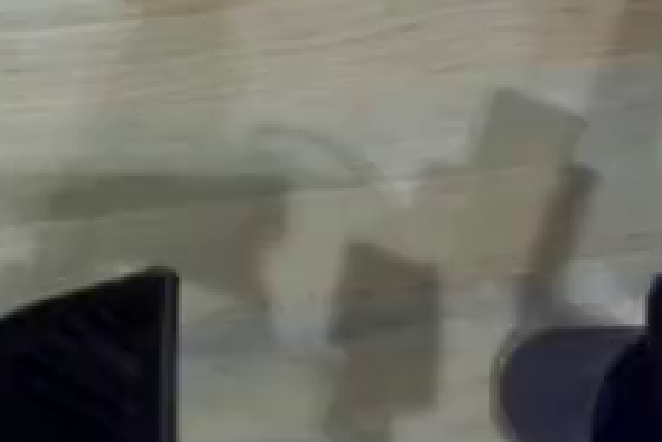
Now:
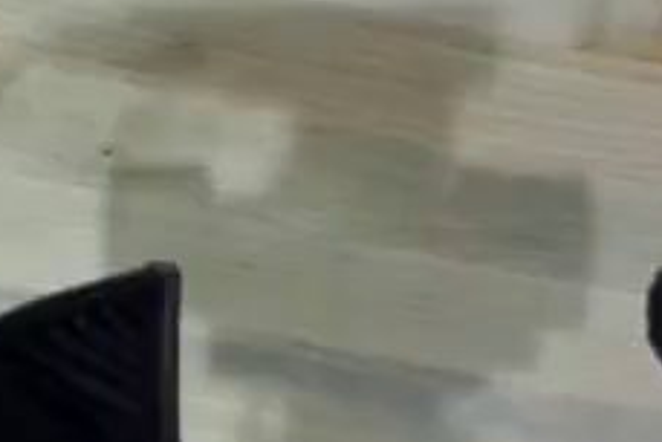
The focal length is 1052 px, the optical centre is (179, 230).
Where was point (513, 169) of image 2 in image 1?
[107, 120]
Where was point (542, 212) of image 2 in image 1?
[145, 151]
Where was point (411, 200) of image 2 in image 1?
[27, 176]
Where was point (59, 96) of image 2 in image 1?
out of view
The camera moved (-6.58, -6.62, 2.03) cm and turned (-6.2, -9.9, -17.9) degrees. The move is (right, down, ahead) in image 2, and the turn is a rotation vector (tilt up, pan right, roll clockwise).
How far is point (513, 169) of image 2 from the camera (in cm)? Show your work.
Same point in image 1: (107, 120)
Lens distortion: small
Without the rotation = (107, 120) rotated by (6.2, 9.9, 17.9) degrees = (343, 15)
Shift in x = 343 - 513 = -170 px
Pixels from centre = 343 - 179 = 164 px
Depth = (focal length * move right - pixels from centre * move ahead) / shift = (1052 * (-6.58) - 164 * 2.03) / (-170) = (-6922.16 - 332.92) / (-170) = -7255.08 / (-170) = 42.7 cm
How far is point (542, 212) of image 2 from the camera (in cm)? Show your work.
Same point in image 1: (145, 151)
Lens distortion: small
Without the rotation = (145, 151) rotated by (6.2, 9.9, 17.9) degrees = (371, 57)
Shift in x = 371 - 542 = -171 px
Pixels from centre = 371 - 179 = 192 px
Depth = (focal length * move right - pixels from centre * move ahead) / shift = (1052 * (-6.58) - 192 * 2.03) / (-171) = (-6922.16 - 389.76) / (-171) = -7311.92 / (-171) = 42.8 cm
